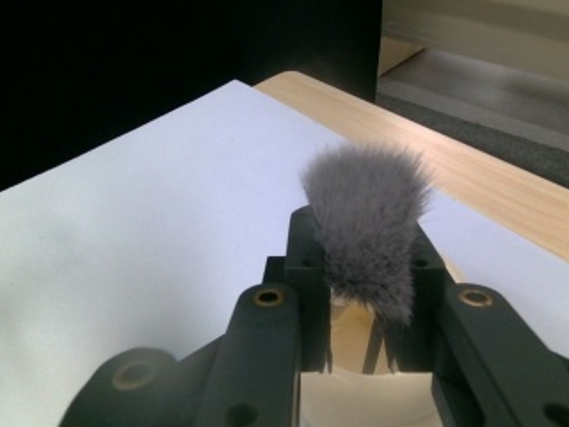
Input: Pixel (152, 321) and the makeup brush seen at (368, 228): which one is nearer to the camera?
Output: That's the makeup brush seen at (368, 228).
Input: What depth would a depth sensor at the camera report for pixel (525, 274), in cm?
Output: The depth is 28.2 cm.
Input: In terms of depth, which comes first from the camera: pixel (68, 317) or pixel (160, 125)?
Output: Pixel (68, 317) is closer to the camera.
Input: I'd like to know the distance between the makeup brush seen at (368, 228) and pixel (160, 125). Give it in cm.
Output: About 51.0 cm.
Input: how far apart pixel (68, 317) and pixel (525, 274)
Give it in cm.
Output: Somewhere around 37.1 cm.
